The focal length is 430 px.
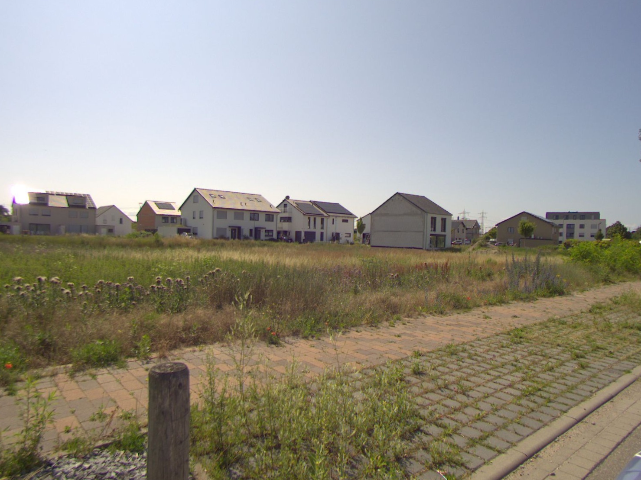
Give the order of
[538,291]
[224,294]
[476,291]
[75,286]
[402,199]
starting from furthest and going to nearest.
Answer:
[402,199] → [538,291] → [476,291] → [75,286] → [224,294]

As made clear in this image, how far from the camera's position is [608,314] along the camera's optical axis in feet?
29.7

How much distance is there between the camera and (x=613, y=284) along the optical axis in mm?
14956

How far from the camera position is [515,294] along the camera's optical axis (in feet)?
34.9

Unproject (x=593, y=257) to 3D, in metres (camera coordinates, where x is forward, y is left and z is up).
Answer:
(19.67, -12.15, -0.74)

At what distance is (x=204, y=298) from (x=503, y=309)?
5954 millimetres

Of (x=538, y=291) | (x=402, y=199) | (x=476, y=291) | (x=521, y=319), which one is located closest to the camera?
(x=521, y=319)

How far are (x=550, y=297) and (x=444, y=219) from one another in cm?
6750

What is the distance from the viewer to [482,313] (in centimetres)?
833

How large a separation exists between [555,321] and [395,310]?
2.84m

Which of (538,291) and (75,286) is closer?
(75,286)

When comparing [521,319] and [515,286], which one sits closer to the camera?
[521,319]

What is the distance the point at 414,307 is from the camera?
8.26 m

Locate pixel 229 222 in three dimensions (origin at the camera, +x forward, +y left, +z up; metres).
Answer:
(75.03, 16.05, 2.99)

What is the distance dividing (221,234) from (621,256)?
60739 mm

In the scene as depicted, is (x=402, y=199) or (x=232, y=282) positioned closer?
(x=232, y=282)

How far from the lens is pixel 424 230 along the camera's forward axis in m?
72.1

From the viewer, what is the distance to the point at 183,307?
7222 millimetres

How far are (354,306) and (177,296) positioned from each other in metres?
3.08

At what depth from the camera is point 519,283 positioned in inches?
434

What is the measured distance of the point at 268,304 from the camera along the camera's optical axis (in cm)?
704

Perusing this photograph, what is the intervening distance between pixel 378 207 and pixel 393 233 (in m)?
5.74

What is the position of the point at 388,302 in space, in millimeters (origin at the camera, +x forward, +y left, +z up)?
(7842, -1216, -1096)
